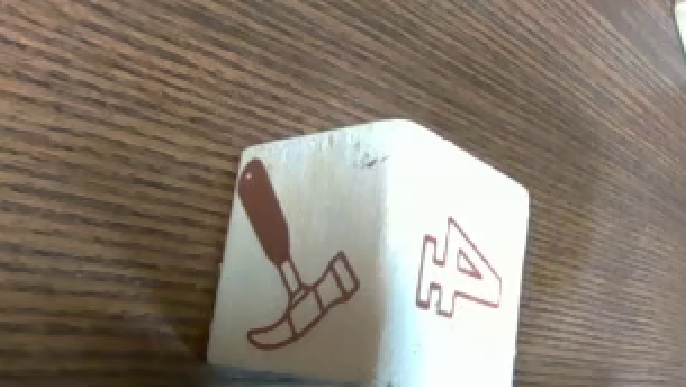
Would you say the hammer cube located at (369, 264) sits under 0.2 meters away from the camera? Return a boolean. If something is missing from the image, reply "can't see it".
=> True
